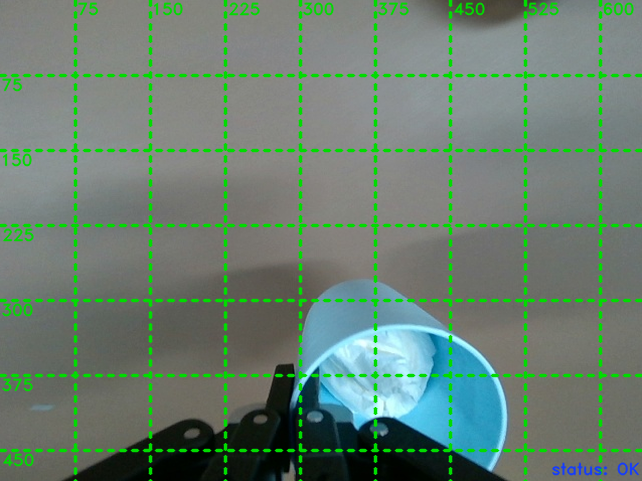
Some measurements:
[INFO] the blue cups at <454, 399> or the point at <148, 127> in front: the blue cups at <454, 399>
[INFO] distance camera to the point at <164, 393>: 30.1 centimetres
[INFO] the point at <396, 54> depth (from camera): 25.3 centimetres
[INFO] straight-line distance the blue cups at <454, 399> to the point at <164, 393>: 22.8 centimetres
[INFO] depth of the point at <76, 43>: 24.1 centimetres
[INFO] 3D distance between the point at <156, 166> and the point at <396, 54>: 17.6 centimetres
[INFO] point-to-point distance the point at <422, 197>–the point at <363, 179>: 4.4 centimetres
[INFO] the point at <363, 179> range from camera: 27.1 centimetres
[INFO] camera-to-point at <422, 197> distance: 27.6 centimetres
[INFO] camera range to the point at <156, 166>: 26.1 centimetres
